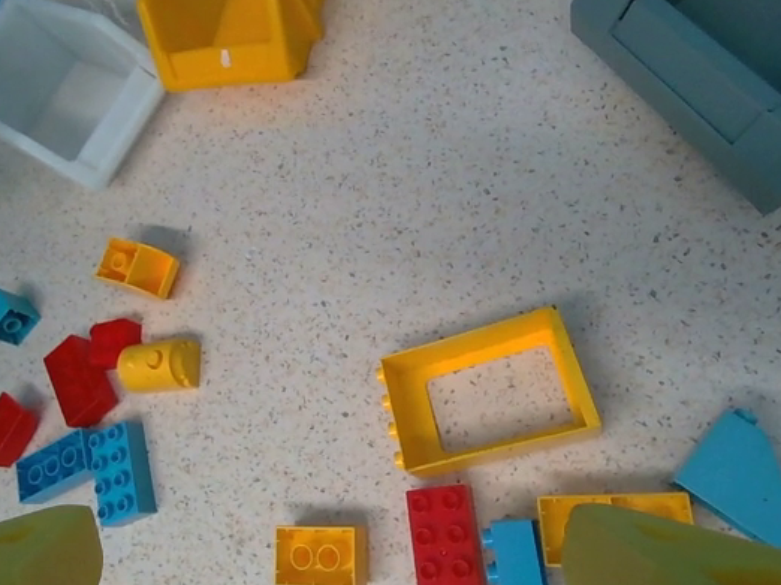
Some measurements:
- whats the distance to the small yellow brick near 322,557 from the gripper fingers
Give it in m. Leave out the unit.
= 0.242
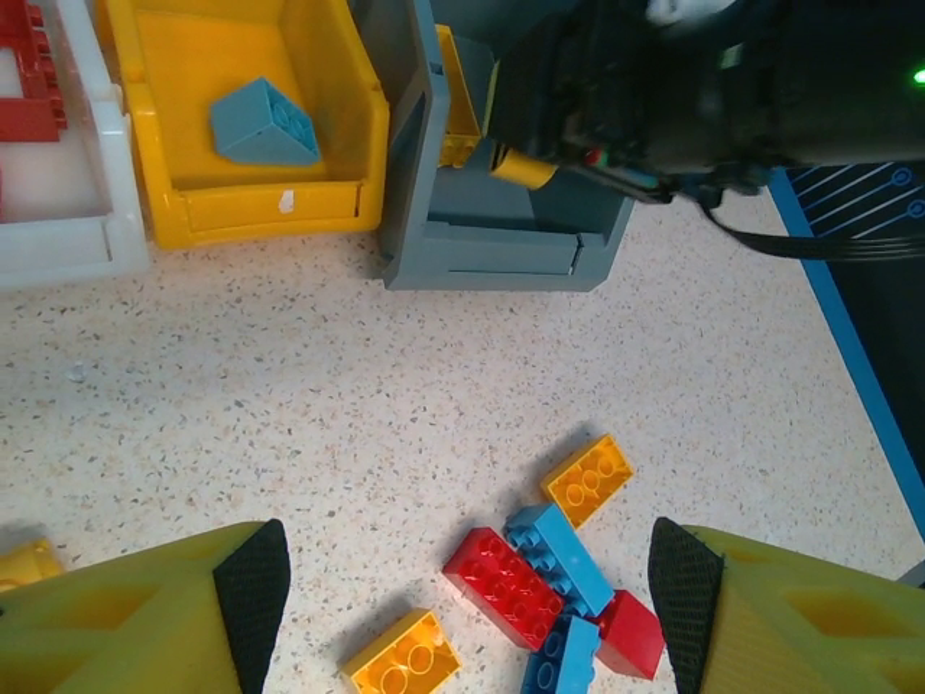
- whats the distance to the red brick near 502,586 from the gripper fingers
Give it in m. Leave out the unit.
= 0.228
